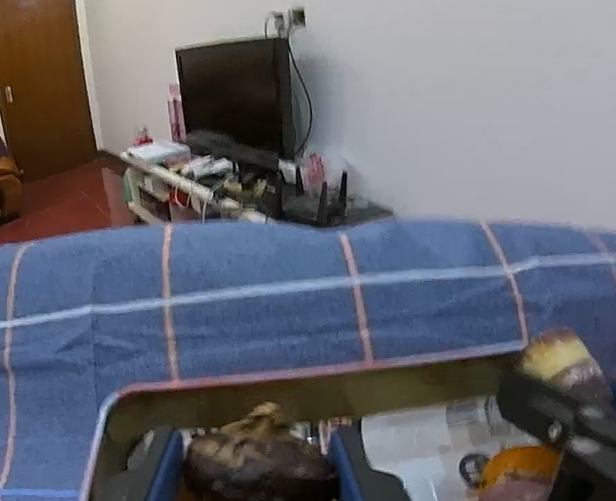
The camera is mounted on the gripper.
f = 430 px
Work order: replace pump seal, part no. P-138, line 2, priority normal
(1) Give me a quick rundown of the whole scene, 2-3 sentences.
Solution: A gripper is at a dark brown, roundish item over a tray with a few other things in it, in front of a blue cloth with orange and white lines. Behind that, a low, cluttered stand with a black screen sits against a white wall. There's a brown door and a reddish floor at the left.
(2) What's the camera's distance to the spot seen at (59, 329), in cm?
Solution: 18.0 centimetres
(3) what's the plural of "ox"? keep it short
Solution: oxen
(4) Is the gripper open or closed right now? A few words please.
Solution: partly open, around a dark object
(5) Looking at this photo, is the tray seen at (404, 388) or the television seen at (235, 101) farther from where the picture was taken?
Solution: the television
(6) Looking at this photo, what's the depth of the spot at (368, 180), in cm?
Solution: 139.5 centimetres
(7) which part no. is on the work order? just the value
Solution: P-138
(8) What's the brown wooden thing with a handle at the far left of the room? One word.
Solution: door
(9) How far is the spot at (420, 136) from me, looking through this camera, in cm?
Solution: 118.4 centimetres
